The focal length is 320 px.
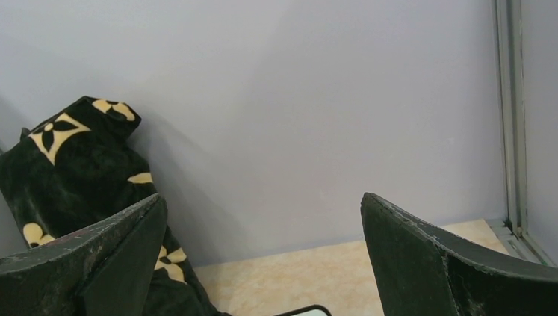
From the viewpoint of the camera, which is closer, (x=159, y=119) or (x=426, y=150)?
(x=426, y=150)

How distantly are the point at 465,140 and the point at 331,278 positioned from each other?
424 mm

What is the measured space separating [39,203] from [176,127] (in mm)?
325

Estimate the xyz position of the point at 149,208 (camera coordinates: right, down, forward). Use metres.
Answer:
(-0.049, 0.019, 0.122)

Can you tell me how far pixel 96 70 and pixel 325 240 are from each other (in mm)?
706

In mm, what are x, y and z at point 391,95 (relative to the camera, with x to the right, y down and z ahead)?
(237, -132, 682)

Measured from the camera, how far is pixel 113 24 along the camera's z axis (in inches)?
27.44

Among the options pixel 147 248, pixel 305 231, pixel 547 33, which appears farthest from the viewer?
pixel 305 231

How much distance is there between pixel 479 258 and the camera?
77mm

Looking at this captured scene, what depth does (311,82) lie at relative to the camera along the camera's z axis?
0.694m

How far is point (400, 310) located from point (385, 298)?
1.6 centimetres

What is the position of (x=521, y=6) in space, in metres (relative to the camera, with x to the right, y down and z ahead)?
(0.410, -0.257, 0.546)

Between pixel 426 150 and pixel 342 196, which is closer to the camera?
pixel 426 150

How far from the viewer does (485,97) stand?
2.156 feet

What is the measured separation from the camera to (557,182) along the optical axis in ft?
1.847

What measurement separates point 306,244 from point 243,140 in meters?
0.335

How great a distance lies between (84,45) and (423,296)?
85.5 centimetres

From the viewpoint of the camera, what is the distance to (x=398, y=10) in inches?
24.16

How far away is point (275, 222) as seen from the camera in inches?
33.80

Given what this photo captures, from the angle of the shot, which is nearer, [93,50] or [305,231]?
[93,50]

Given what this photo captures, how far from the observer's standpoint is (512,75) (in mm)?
603

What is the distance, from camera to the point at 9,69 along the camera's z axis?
0.777m

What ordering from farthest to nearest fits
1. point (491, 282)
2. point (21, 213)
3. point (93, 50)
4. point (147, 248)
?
point (93, 50), point (21, 213), point (147, 248), point (491, 282)
